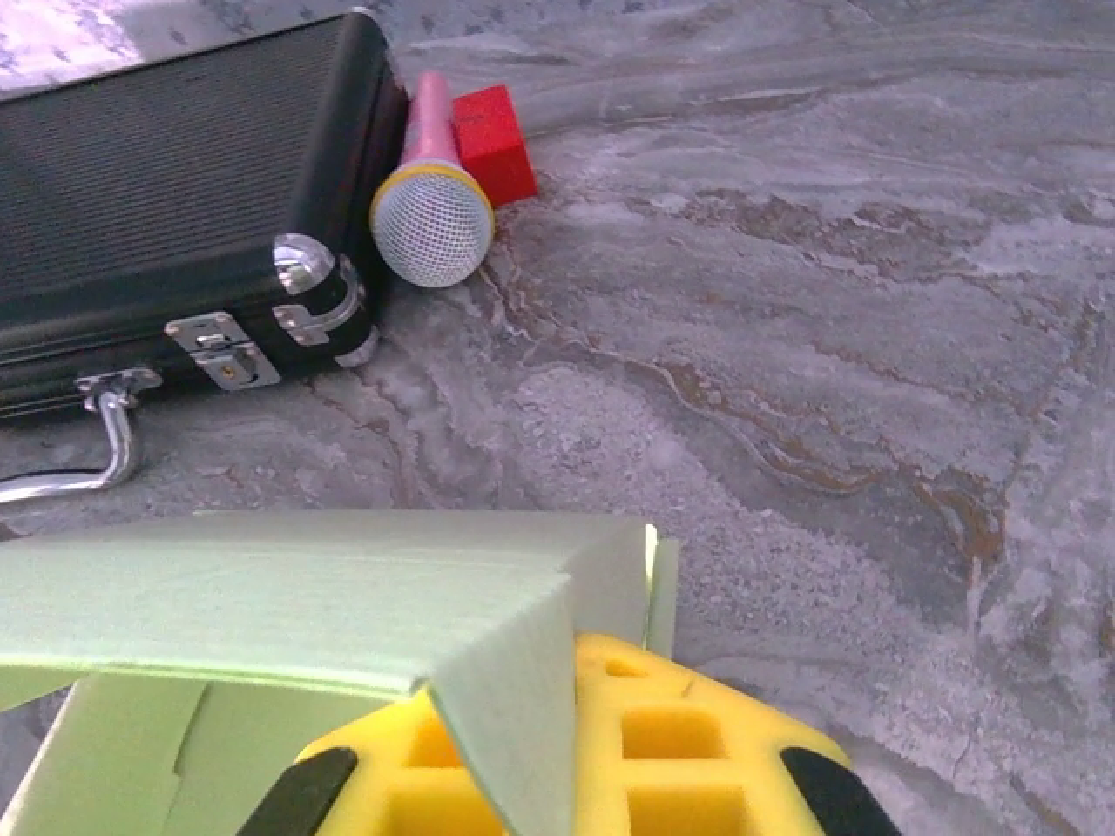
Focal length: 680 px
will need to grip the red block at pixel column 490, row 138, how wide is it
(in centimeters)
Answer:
3.0cm.
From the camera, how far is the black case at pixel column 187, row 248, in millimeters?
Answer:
251mm.
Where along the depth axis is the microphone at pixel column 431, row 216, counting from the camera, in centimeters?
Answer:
27.0cm.
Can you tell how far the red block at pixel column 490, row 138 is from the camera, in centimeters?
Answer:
31.9cm.
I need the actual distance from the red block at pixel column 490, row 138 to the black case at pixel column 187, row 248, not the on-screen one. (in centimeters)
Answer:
14.3cm.
